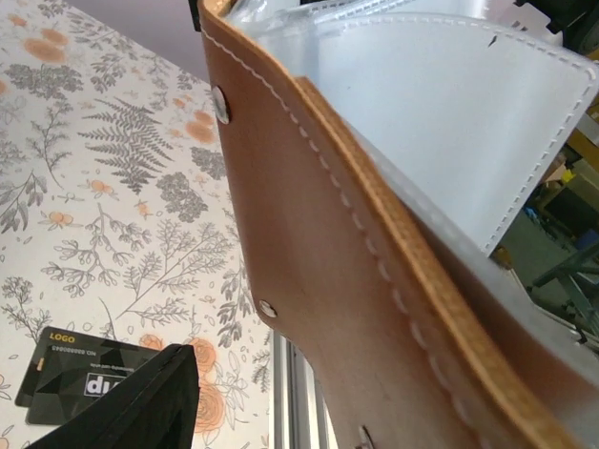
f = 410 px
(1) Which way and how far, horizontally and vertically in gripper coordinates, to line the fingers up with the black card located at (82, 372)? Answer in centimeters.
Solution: Go 14.7 centimeters to the left and 13.5 centimeters down.
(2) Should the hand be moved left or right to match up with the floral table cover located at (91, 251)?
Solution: Left, as far as I can tell.
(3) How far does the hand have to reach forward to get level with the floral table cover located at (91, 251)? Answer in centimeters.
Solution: Around 21.8 centimeters forward.
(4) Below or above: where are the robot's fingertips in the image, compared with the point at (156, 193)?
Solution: The robot's fingertips appear below the point at (156, 193) in the image.
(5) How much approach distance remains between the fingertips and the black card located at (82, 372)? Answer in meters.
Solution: Approx. 0.129 meters.
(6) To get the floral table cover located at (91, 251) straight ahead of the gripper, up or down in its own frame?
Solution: Go down.
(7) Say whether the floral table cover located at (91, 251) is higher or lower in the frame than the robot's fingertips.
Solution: The floral table cover located at (91, 251) is higher in the frame.
